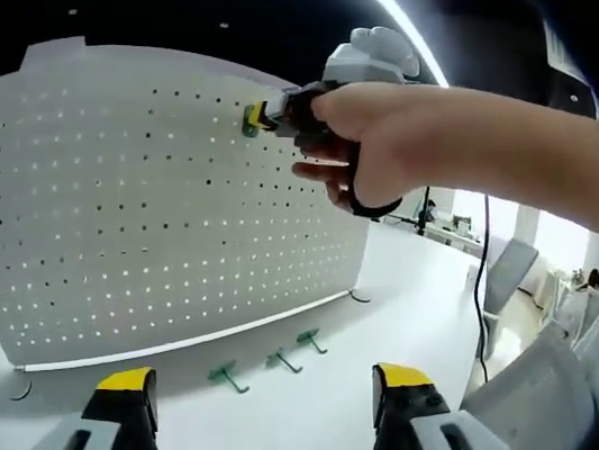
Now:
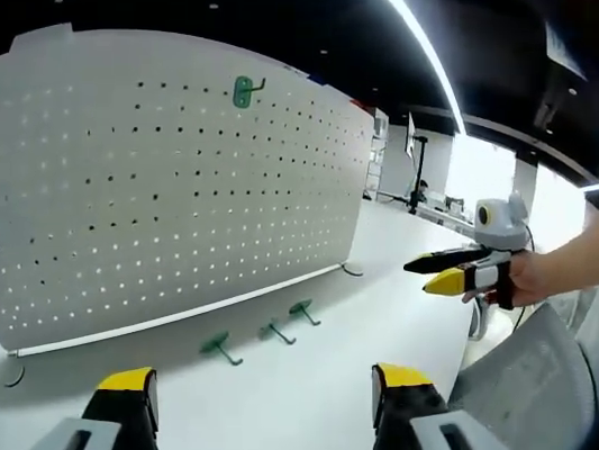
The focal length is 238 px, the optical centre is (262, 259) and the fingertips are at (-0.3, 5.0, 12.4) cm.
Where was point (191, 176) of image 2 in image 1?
[202, 206]
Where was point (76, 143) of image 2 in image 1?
[88, 168]
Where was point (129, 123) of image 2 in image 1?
[141, 151]
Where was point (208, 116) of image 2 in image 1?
[219, 146]
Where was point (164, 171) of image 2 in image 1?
[175, 201]
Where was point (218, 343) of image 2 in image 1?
[226, 371]
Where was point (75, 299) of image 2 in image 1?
[84, 322]
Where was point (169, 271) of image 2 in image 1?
[178, 299]
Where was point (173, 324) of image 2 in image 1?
[181, 350]
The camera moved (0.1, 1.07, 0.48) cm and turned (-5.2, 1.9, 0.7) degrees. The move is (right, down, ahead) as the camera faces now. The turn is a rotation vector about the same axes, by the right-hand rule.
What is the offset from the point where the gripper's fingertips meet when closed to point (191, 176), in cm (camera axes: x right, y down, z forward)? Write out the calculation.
In image 1: (202, 206)
Lens distortion: small
Without the rotation = (202, 206) rotated by (5.2, -1.9, -0.7) degrees = (191, 183)
Shift in y = 183 - 176 = 7 px, too small to triangulate
Estimated depth ≈ 26.0 cm
Right of the camera ≈ -8.4 cm
Down from the camera ≈ -9.8 cm
From the fingertips = (right, down, depth) - fingertips = (-8.4, -9.8, 26.0) - (-0.3, 5.0, 12.4) = (-8.1, -14.8, 13.6) cm
Between the fingers? no
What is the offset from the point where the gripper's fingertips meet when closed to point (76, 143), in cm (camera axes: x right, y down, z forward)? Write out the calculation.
In image 1: (88, 168)
Lens distortion: too large to triangulate
Estimated depth ≈ 16.1 cm
Right of the camera ≈ -18.5 cm
Down from the camera ≈ -11.6 cm
From the fingertips = (right, down, depth) - fingertips = (-18.5, -11.6, 16.1) - (-0.3, 5.0, 12.4) = (-18.2, -16.6, 3.7) cm
Between the fingers? no
